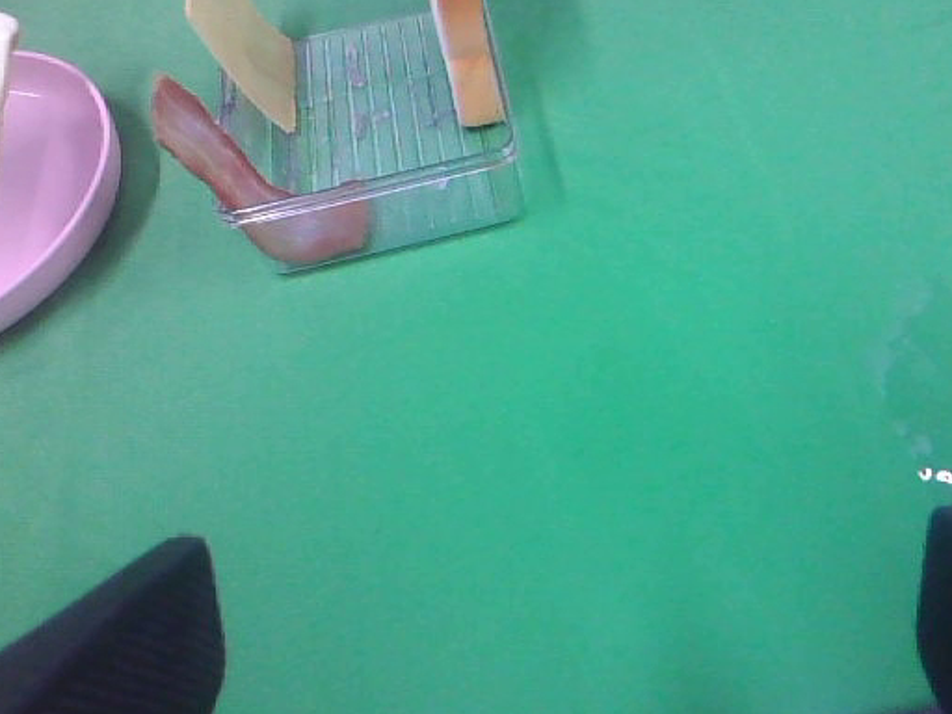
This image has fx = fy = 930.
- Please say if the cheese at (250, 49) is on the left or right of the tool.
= left
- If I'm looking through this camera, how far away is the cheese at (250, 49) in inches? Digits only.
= 18.6
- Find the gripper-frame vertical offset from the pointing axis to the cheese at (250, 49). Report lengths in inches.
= 1.7 up
